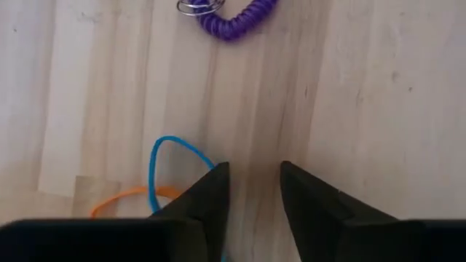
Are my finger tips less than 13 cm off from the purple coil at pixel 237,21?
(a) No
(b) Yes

(b)

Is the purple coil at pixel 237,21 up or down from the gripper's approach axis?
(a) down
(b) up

(b)

